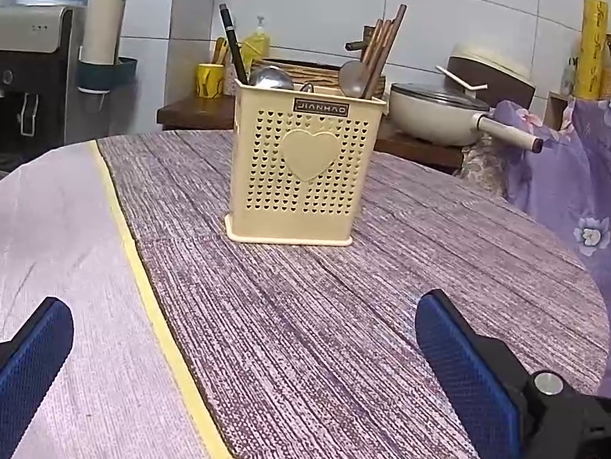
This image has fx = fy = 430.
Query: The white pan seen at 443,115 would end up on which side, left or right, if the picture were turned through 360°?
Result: Right
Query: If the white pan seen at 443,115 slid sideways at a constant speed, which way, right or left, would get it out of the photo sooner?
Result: Right
